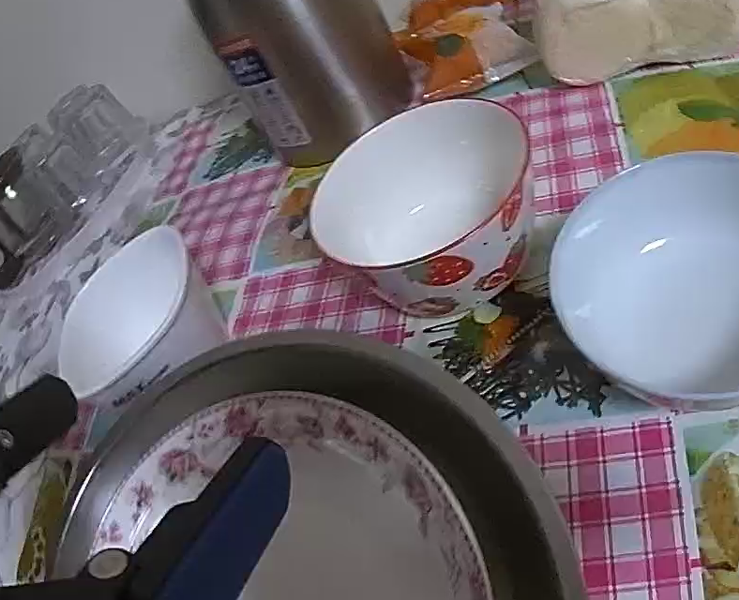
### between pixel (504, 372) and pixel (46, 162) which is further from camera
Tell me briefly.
It would be pixel (46, 162).

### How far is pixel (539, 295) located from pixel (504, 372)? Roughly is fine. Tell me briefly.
Approximately 0.04 m.

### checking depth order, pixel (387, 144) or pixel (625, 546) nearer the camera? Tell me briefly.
Pixel (625, 546) is closer.

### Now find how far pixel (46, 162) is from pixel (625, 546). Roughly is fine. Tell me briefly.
It comes to 0.59 m.

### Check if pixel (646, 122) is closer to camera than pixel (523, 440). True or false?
false

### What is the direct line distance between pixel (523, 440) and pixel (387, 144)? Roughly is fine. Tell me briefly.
Approximately 0.17 m.

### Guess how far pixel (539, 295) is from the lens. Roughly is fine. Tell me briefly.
0.27 m.

